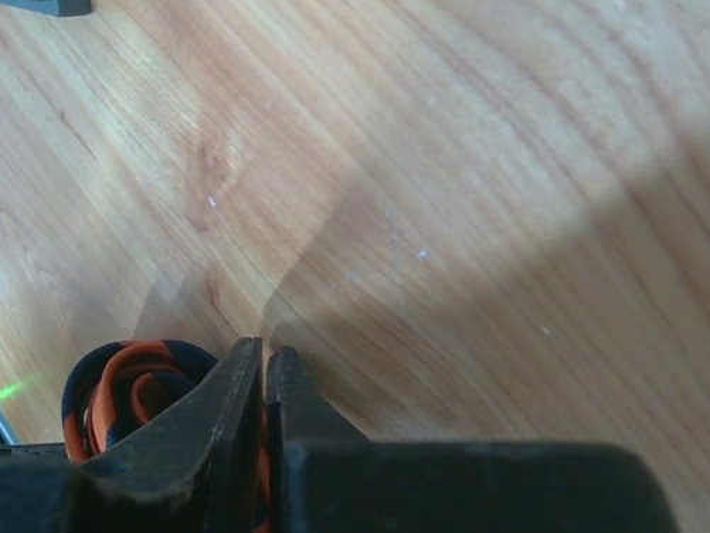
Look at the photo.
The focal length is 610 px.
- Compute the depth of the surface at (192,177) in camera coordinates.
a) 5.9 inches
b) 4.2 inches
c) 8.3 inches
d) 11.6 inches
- a) 5.9 inches
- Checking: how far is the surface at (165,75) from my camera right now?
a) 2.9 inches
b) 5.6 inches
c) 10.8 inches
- b) 5.6 inches
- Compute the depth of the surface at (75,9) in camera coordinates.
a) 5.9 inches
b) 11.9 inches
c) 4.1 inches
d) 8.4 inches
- a) 5.9 inches
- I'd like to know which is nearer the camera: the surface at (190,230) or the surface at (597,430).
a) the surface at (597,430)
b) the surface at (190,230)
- a) the surface at (597,430)
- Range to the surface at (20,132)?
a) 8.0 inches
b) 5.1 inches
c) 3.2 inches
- a) 8.0 inches
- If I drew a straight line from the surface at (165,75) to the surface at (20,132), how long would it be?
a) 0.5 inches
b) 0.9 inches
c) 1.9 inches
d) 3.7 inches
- d) 3.7 inches
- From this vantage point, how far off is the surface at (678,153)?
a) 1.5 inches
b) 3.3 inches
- b) 3.3 inches
